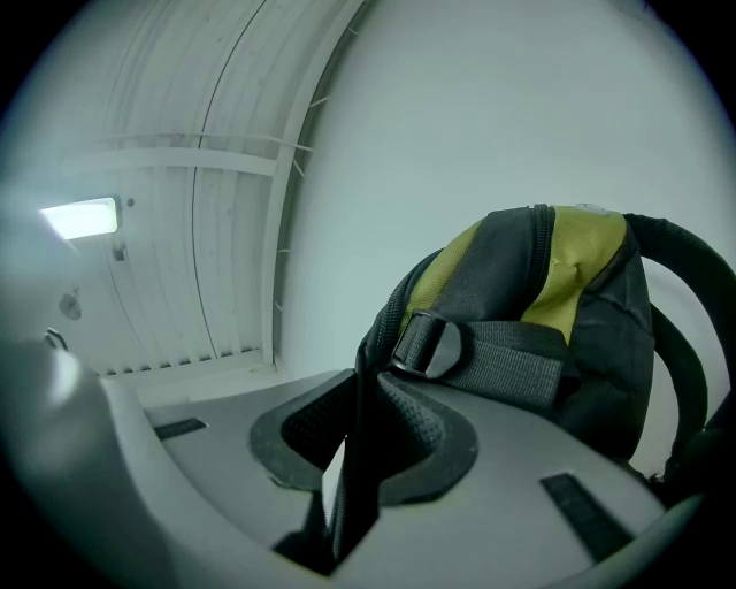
estimated depth of the surface at (284, 150) - 73.0 centimetres
true distance the surface at (416, 254) to the surface at (284, 150) - 93.0 centimetres
viewer distance to the surface at (416, 254) - 47.9 centimetres
the surface at (393, 173) camera distance - 49.7 centimetres
the surface at (262, 384) distance to camera - 126.5 centimetres
camera range to the surface at (468, 145) - 31.3 centimetres
estimated depth of the surface at (392, 176) - 50.3 centimetres
